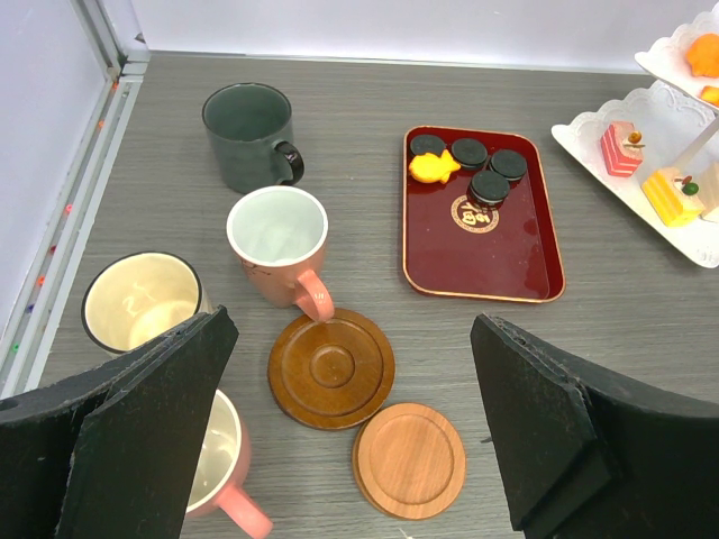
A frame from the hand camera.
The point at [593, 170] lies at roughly 0.54 metres from the camera.
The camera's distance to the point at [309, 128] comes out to 0.56 metres.
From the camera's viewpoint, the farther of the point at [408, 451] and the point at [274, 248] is the point at [274, 248].
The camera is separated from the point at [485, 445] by 0.38 metres.
